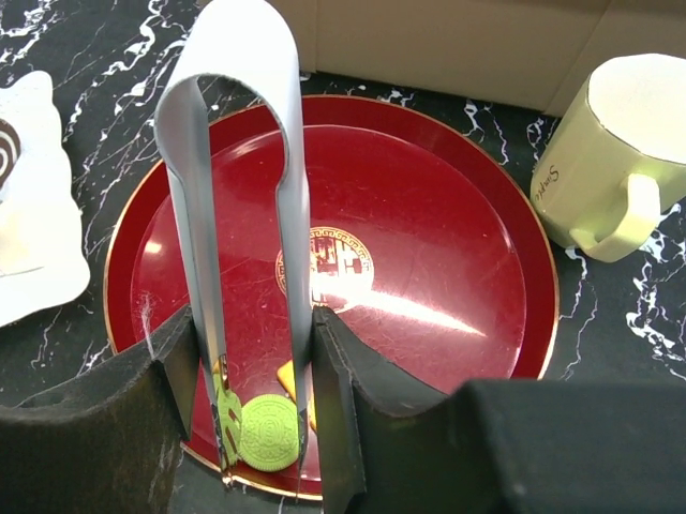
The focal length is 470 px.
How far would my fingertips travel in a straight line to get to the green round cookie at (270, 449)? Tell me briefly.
Roughly 15.4 centimetres.

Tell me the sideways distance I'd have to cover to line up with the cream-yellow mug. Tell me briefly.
It's 19.8 centimetres right.

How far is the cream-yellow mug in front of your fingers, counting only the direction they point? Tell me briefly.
Close to 11.5 centimetres.

